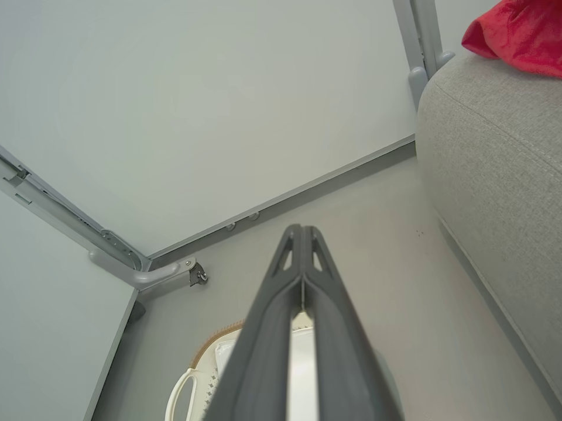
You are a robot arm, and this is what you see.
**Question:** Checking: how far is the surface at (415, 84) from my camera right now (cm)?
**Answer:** About 63.1 cm.

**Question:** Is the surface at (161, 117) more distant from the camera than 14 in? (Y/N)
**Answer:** Y.

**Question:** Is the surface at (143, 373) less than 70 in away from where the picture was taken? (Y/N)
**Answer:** Y.

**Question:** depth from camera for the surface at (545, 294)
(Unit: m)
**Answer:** About 0.224 m.

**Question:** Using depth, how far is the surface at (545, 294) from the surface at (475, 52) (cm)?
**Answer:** About 26.8 cm.

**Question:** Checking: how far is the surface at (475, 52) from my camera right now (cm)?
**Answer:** About 31.5 cm.

